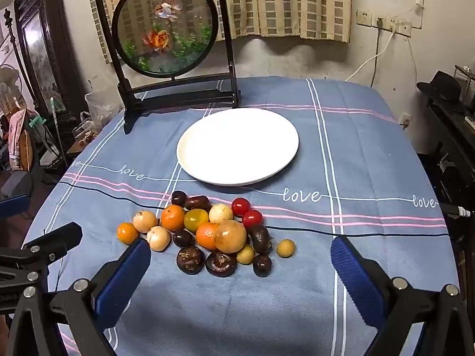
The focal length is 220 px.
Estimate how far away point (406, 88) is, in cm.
95.3
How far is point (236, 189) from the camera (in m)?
0.40
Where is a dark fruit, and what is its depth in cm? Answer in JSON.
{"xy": [221, 265], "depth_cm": 28.3}
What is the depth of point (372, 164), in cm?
38.1
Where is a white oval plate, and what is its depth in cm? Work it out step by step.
Pixel: (239, 147)
Opposite edges: (177, 159), (297, 135)
Apparent size = sqrt((297 - 177)^2 + (159 - 135)^2) = 122 px
Real size: about 25.3 cm
Distance from the camera = focal length * real size / apparent size = 220 * 25.3 / 122 = 45.6 cm
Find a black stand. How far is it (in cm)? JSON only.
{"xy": [182, 97], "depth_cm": 59.1}
